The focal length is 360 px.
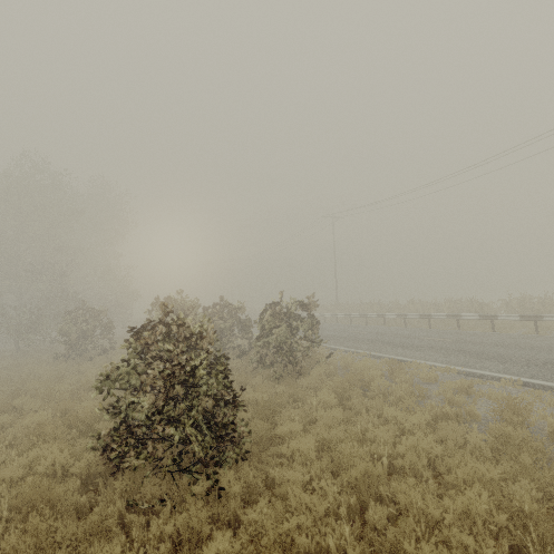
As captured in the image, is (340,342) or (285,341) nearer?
(285,341)

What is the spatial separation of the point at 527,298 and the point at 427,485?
78.7ft

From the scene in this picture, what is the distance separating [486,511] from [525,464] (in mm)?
1376

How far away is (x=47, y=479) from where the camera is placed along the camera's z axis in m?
5.83

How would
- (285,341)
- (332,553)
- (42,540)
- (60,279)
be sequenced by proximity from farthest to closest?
(60,279), (285,341), (42,540), (332,553)

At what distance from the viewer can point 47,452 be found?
6.58m

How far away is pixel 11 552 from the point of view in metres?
3.98

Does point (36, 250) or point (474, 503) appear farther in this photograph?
point (36, 250)

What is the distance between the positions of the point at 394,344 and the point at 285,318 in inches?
253

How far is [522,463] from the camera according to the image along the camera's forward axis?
5.31 meters

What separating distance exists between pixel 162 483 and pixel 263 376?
7.11 m

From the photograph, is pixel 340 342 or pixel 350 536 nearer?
pixel 350 536

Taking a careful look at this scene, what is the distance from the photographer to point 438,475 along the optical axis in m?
6.20

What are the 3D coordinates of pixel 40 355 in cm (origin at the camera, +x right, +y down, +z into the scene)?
(-1768, 581, 2552)

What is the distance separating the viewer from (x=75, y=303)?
32.2m

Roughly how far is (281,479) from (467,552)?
266 centimetres

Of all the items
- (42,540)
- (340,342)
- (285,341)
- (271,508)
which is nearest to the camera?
(42,540)

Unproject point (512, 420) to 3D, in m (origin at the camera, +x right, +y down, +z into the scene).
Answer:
(4.26, 2.61, 7.10)

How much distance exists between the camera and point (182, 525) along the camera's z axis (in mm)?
4452

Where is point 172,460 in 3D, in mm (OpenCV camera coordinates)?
(-1650, 2838, 5579)

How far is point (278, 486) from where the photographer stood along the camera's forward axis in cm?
584
